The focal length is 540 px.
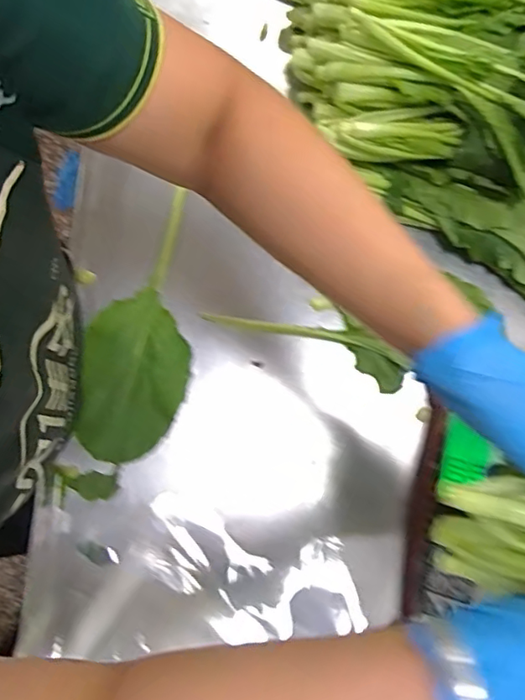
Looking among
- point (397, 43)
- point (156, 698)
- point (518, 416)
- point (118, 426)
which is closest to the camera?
point (518, 416)

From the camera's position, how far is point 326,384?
0.62 meters

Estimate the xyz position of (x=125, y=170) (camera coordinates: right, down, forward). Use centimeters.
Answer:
(-15.8, -20.7, 62.6)

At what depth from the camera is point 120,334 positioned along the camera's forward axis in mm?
600

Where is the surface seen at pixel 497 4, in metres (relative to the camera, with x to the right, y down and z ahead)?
(0.240, -0.352, 0.553)

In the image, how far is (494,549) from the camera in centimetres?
28.6

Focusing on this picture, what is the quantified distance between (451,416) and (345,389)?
0.390 feet

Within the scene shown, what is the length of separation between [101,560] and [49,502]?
0.08 meters

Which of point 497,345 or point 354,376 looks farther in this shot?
point 354,376

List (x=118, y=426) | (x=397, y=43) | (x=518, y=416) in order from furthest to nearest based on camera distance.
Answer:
(x=118, y=426), (x=397, y=43), (x=518, y=416)

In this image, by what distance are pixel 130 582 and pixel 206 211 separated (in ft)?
1.36

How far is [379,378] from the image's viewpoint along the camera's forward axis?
0.61m

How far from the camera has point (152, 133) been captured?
1.026 feet

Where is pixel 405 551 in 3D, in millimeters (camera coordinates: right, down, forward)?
(153, 214, 579)

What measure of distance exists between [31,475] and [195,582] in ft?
0.83

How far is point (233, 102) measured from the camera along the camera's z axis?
1.012 feet

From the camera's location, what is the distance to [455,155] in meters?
0.58

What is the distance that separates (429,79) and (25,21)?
428 millimetres

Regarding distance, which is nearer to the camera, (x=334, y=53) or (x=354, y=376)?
(x=334, y=53)

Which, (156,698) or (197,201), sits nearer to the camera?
(156,698)

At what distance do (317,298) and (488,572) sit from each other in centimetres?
37.3

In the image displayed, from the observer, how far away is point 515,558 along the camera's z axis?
279 mm

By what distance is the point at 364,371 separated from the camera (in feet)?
2.01
